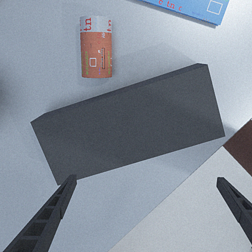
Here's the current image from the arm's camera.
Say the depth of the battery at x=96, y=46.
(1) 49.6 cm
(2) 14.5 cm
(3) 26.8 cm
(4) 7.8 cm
3
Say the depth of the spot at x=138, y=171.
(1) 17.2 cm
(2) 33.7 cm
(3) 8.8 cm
2
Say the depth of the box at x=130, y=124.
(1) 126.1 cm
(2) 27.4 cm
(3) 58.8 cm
2
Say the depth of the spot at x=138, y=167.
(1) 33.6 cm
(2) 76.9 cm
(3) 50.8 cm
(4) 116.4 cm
1
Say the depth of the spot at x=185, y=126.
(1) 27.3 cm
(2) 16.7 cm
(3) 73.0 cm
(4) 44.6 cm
1
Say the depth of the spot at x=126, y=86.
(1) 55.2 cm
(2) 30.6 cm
2
